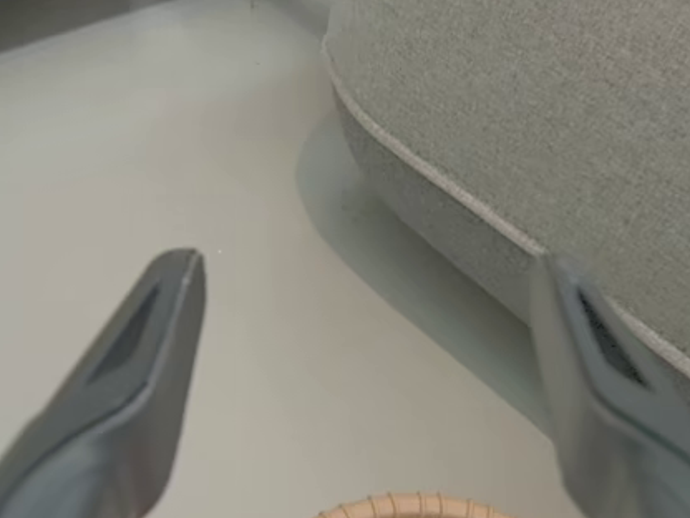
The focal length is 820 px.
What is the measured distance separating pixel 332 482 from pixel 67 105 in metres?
0.321

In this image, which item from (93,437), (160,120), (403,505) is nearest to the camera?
(93,437)

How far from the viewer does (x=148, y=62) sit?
603mm

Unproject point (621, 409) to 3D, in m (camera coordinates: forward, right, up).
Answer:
(0.081, 0.028, -0.015)

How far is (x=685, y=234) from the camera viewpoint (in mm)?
327

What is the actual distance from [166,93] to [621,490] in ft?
1.800

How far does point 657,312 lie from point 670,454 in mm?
299

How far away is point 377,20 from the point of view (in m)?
0.392

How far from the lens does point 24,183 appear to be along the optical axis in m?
0.500

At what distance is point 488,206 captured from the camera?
0.393m

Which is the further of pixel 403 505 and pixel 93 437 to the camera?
pixel 403 505

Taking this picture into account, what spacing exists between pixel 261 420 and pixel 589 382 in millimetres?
355

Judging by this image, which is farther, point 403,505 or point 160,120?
point 160,120

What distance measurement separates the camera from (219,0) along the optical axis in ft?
2.218

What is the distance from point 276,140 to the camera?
0.575 m

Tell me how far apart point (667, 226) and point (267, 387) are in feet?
0.729

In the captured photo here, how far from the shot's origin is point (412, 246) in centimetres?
52.8

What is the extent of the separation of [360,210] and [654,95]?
0.259 metres

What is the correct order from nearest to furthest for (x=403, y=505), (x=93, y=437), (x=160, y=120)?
(x=93, y=437), (x=403, y=505), (x=160, y=120)

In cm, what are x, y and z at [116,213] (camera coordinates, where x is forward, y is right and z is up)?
(50.0, -14.1, 2.9)

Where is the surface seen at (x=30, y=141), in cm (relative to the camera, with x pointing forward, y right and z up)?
(52.5, -20.6, 7.7)

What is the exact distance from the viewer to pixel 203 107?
1.912 feet
